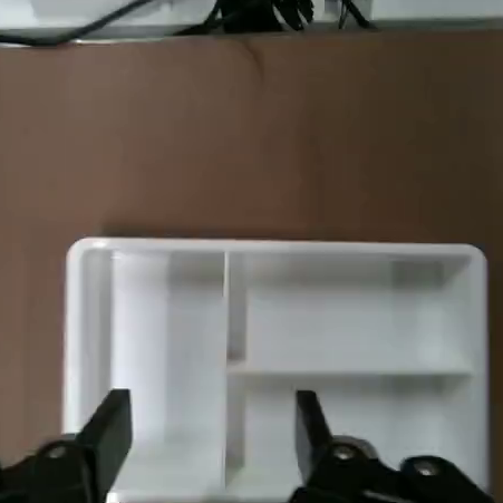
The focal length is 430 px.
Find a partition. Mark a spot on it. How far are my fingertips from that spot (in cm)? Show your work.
Where the fingertips would meet: at (214, 407), depth ≈ 15.6 cm
Partition: at (280, 366), depth ≈ 27.2 cm
Forward = object depth - fingertip depth = 27.2 - 15.6 = 11.6 cm
Right of the fingertips ≈ 3.5 cm
Down from the fingertips ≈ 1.2 cm
Straight-line distance = sqrt(forward^2 + right^2 + down^2) = sqrt(11.6^2 + 3.5^2 + 1.2^2) = 12.2 cm
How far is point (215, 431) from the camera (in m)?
0.269
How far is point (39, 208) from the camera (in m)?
0.272
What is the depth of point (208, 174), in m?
0.276
